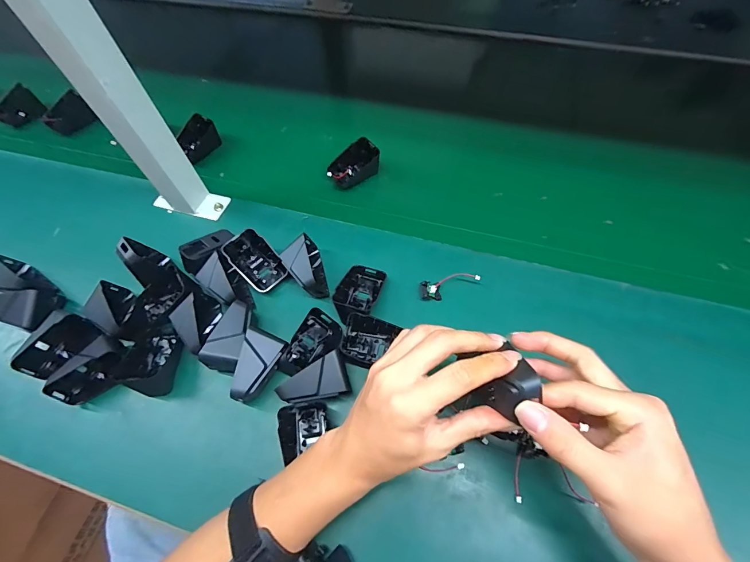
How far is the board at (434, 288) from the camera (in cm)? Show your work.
Edges: (419, 293), (481, 279)
Actual size ≈ 7.3 cm
Apparent size = √((481 - 419)² + (293 - 279)²) = 64 px
Focal length ≈ 350 px
Distance = focal length · actual size / apparent size = 350 · 7.3 / 64 = 39.9 cm
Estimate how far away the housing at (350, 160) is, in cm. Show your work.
Edges: (334, 183), (378, 147)
Actual size ≈ 8.0 cm
Apparent size = √((378 - 334)² + (183 - 147)²) = 57 px
Distance = focal length · actual size / apparent size = 350 · 8.0 / 57 = 49.1 cm
